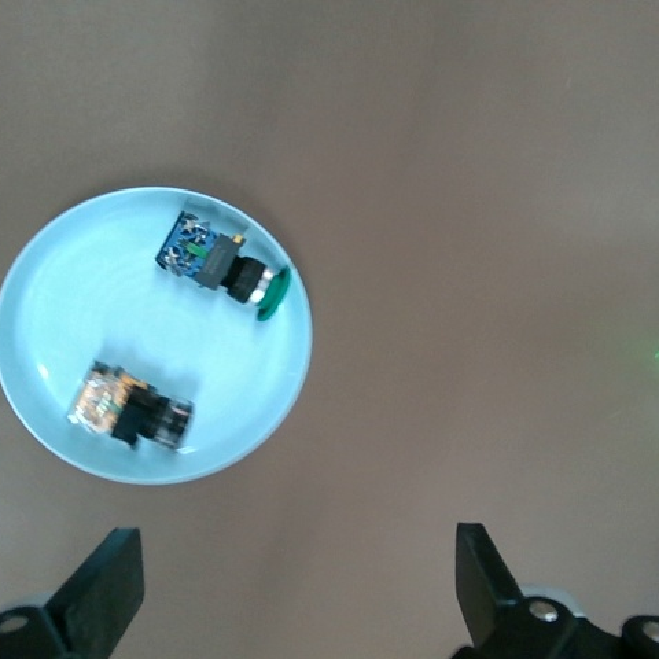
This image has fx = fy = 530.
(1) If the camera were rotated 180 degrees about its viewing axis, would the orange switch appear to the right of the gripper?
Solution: yes
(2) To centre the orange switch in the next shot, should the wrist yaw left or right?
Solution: left
